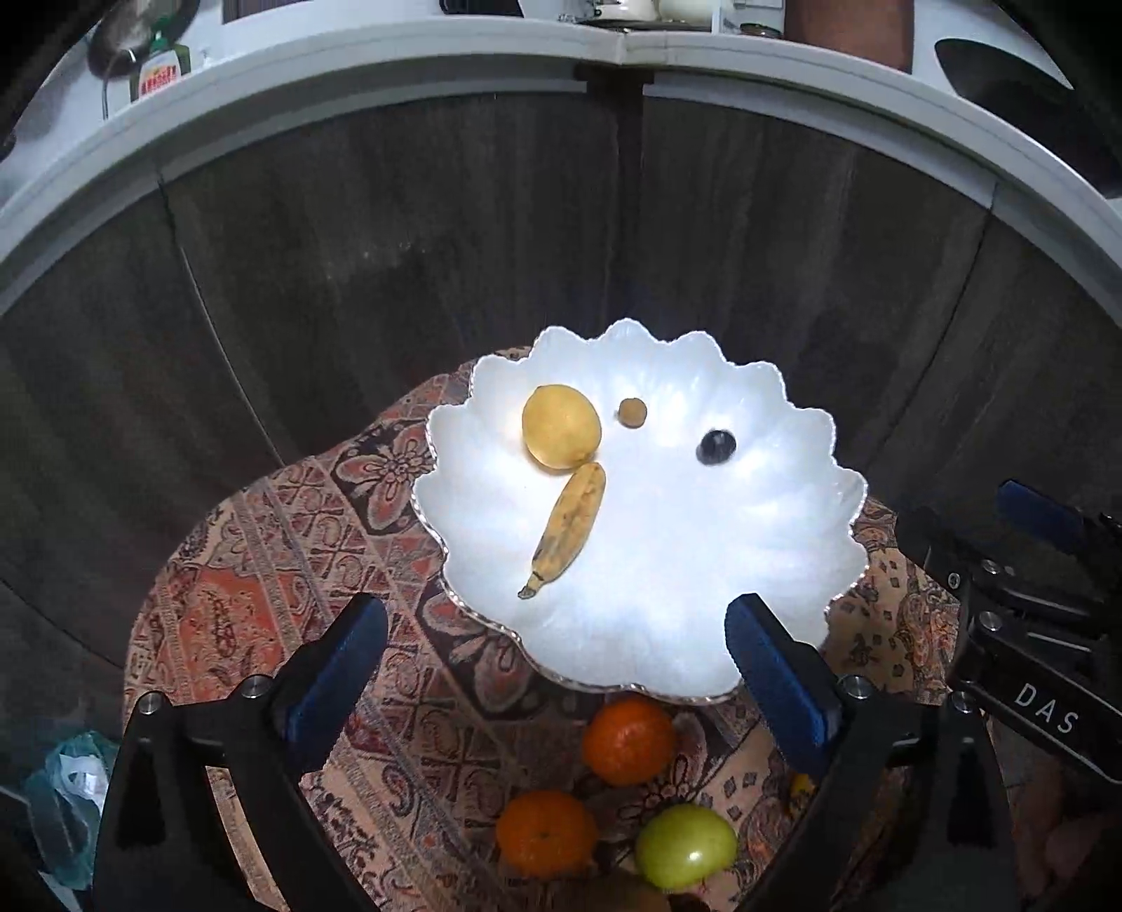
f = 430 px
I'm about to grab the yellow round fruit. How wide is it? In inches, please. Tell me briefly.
Approximately 2.1 inches.

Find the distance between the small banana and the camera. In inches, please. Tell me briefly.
Around 10.2 inches.

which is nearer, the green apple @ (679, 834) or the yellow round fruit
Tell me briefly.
The green apple, it seems.

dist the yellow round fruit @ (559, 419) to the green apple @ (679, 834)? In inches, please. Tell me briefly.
10.0 inches

